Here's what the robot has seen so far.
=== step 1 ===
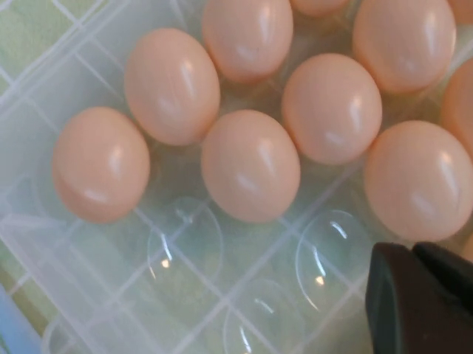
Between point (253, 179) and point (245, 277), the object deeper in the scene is point (245, 277).
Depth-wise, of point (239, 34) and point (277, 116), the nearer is point (239, 34).
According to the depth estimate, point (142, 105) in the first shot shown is nineteen centimetres from the camera.
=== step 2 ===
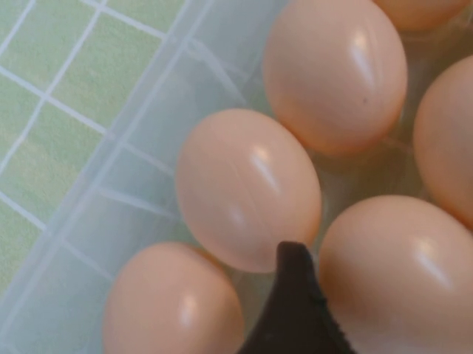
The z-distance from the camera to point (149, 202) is eighteen centimetres.
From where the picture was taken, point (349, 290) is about eleven centimetres away.
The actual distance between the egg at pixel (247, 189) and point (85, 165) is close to ten centimetres.
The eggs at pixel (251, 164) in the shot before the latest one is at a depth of eighteen centimetres.
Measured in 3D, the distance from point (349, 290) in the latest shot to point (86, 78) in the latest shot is fifteen centimetres.
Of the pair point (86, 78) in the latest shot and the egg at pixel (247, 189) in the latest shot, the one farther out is point (86, 78) in the latest shot.
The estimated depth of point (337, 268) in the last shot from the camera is eleven centimetres.
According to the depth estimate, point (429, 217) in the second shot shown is eleven centimetres from the camera.
